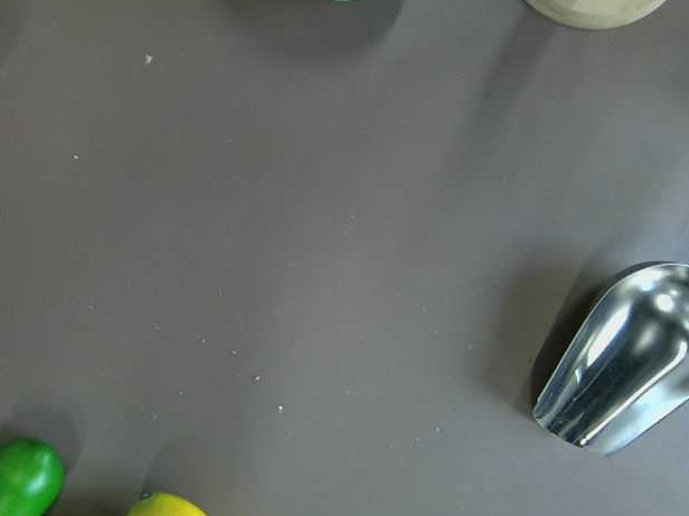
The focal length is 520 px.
Where along the depth axis is pixel x=515, y=114, counting from the camera in centimeters? Roughly is fine. Say it as you would aloud. -> Thirty-seven centimetres.
how far is it pixel x=94, y=413 to pixel x=512, y=220
(in centimeters) Roughly is fine. Say it as you would aloud. -> Thirty-two centimetres.
What's the camera depth reading for pixel x=94, y=413 in centimeters? Roughly is fine. Say it as you would aloud. -> Thirty-six centimetres.
What's the camera's distance to pixel x=591, y=212 in centimeters? Roughly is fine. Say it as you would aloud. -> Thirty-eight centimetres.
If you measured straight from pixel x=515, y=114 to pixel x=591, y=212 with a ruler, what would you get in centimeters? Roughly is fine. Say it as you would aloud. -> Nine centimetres.
Along the viewing direction, how far away is pixel x=1, y=335 in centimeters? Roughly is fine. Say it as you would aloud. -> Thirty-five centimetres.
